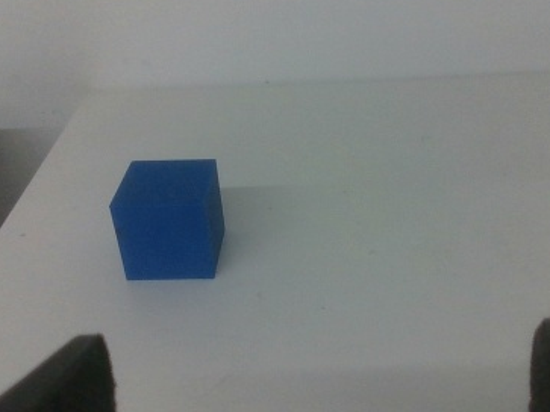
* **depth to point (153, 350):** 35 centimeters.
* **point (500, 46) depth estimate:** 60 centimeters.
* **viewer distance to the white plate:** Not found.
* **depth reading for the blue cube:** 37 centimeters.
